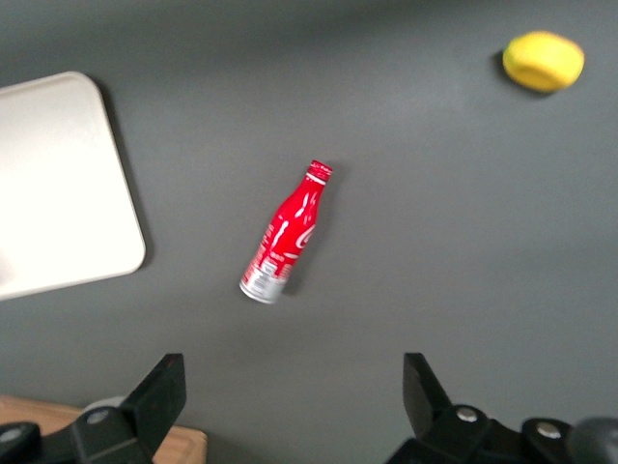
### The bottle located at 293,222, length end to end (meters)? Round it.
0.19 m

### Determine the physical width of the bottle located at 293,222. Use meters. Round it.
0.05 m

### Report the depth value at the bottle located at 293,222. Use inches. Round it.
18 in

